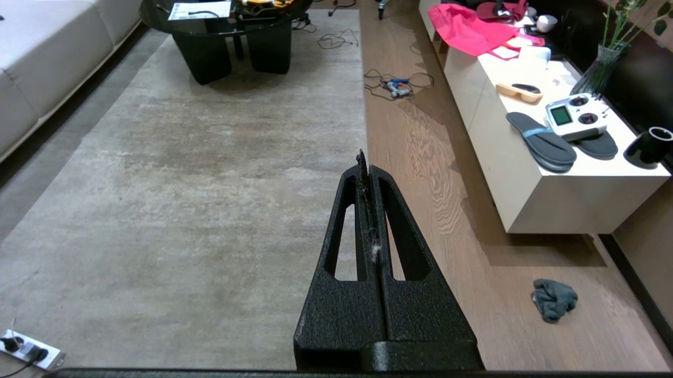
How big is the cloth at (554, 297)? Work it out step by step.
Real size ≈ 13.7 cm
Endpoints: (551, 323), (556, 281)
Apparent size = √((556 − 551)² + (323 − 281)²) = 42 px
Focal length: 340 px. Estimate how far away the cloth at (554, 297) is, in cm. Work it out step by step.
Depth = focal length × real size / apparent size = 340 × 13.7 / 42 = 110.9 cm
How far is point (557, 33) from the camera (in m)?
1.52
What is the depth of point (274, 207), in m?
1.41
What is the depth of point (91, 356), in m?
1.03
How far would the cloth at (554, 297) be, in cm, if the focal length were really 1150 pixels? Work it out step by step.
Depth = focal length × real size / apparent size = 1150 × 13.7 / 42 = 375.1 cm
